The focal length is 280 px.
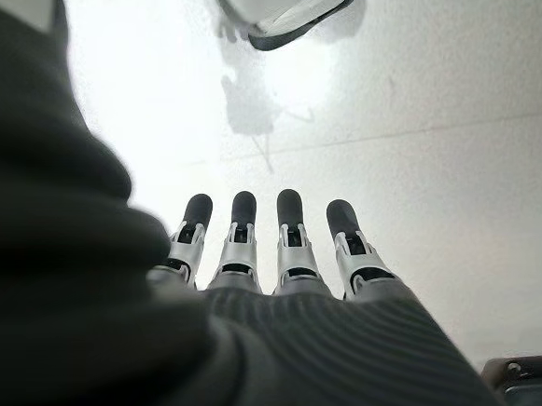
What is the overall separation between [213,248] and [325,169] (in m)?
0.32

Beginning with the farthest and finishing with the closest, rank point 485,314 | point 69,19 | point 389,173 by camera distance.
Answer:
point 485,314 → point 389,173 → point 69,19

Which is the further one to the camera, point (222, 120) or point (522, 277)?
point (522, 277)

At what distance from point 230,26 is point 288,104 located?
0.16m

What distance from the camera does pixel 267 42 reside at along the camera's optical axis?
456 mm

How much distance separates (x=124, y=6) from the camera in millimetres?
427

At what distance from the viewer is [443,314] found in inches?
31.24

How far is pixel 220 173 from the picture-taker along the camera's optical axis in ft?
1.90

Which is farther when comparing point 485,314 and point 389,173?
point 485,314

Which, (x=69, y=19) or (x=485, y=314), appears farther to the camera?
(x=485, y=314)

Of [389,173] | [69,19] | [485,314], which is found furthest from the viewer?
[485,314]

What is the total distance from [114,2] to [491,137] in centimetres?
69.2

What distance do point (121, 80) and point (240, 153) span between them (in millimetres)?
255

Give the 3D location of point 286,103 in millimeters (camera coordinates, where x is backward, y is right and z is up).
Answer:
(-507, 28, 180)

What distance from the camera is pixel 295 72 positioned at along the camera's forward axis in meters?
0.48

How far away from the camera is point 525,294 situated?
0.75m

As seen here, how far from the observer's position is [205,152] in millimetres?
553

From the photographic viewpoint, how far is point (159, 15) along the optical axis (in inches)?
17.13

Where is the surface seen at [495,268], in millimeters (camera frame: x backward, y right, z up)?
(-707, 527, -155)

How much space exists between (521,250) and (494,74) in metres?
0.42

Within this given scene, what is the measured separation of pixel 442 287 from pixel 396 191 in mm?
320

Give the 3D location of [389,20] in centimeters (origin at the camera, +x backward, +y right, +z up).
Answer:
(-44.5, 18.0, 28.2)

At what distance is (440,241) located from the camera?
0.67m
